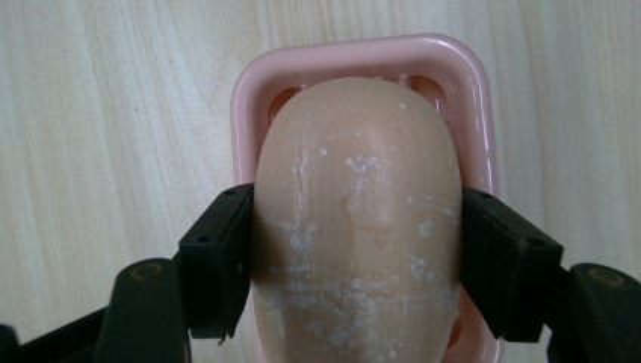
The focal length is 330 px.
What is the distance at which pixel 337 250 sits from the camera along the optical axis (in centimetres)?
7.0

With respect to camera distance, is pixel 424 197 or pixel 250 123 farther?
pixel 250 123

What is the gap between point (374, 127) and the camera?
0.239 feet

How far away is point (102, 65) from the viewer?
0.143 m

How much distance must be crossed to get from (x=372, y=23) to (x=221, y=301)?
12.2 centimetres

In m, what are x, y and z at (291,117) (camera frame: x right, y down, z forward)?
(-0.007, -0.015, 0.078)

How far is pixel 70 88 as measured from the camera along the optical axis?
0.474 ft

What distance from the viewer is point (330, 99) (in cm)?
7.7

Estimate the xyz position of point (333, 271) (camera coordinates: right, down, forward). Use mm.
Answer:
(3, 19, 69)

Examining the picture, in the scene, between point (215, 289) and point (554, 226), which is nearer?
point (215, 289)

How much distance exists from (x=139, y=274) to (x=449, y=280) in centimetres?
6.5

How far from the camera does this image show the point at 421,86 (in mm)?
110

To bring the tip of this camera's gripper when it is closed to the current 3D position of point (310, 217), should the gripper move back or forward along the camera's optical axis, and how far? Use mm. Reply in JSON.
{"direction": "back", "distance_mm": 40}

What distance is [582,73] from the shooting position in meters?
0.134

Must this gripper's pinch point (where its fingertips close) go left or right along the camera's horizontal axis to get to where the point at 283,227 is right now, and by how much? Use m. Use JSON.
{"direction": "left", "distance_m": 0.017}

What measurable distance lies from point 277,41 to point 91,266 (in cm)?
13.0

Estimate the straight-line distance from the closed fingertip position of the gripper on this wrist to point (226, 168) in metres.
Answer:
0.059

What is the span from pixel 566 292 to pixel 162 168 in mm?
145

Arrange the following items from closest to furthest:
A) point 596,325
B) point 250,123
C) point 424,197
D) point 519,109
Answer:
point 596,325 → point 424,197 → point 250,123 → point 519,109

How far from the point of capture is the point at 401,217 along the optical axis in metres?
0.070

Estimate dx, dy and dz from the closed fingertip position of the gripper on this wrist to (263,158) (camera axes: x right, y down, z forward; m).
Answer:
(-0.023, -0.012, -0.032)

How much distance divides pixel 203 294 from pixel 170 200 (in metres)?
0.092

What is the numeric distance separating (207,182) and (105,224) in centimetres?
5.1

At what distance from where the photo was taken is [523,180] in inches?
5.40

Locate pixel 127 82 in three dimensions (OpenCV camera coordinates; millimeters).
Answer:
(-84, -43, 143)

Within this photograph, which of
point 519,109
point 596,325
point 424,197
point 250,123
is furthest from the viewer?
point 519,109

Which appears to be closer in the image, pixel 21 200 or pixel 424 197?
pixel 424 197
